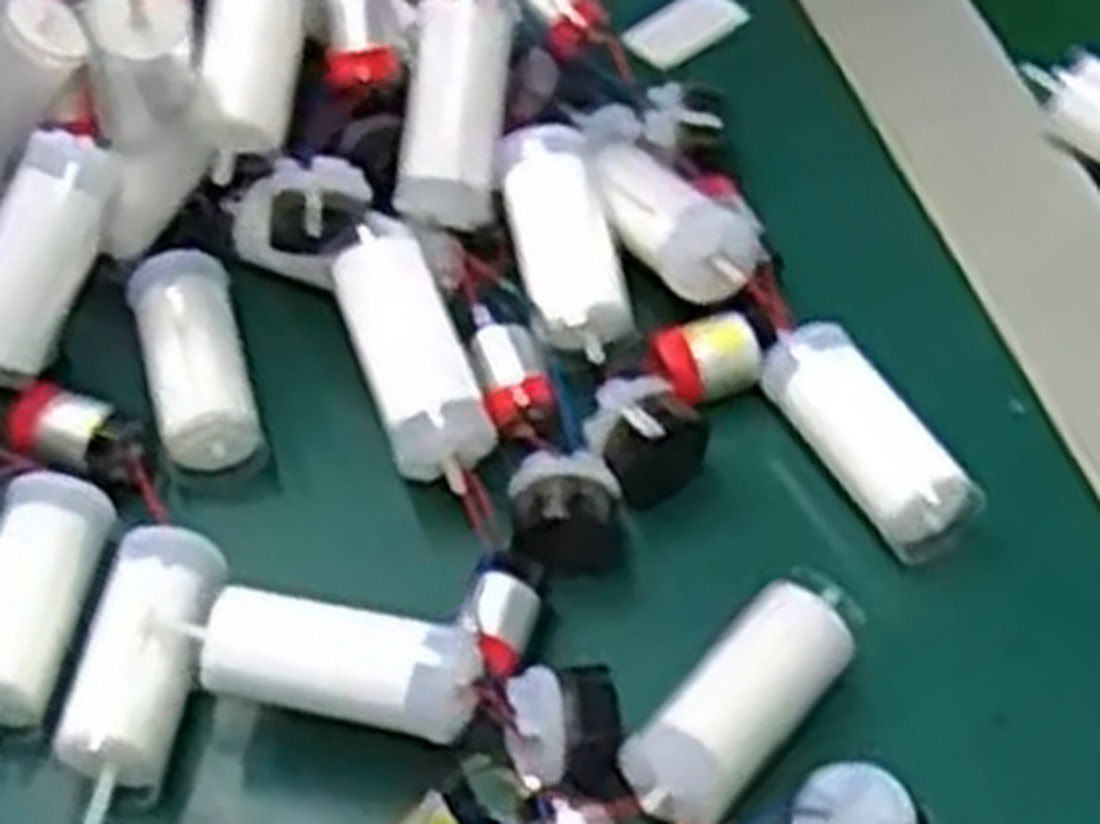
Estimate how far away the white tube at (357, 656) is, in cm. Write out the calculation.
Edges: (200, 640), (477, 691)
Real size ~ 5.1 cm
Size in pixels = sqrt((477 - 200)**2 + (691 - 640)**2) = 282 px
Focal length ~ 1960 px
Depth = focal length * real size / size in pixels = 1960 * 5.1 / 282 = 35.4 cm
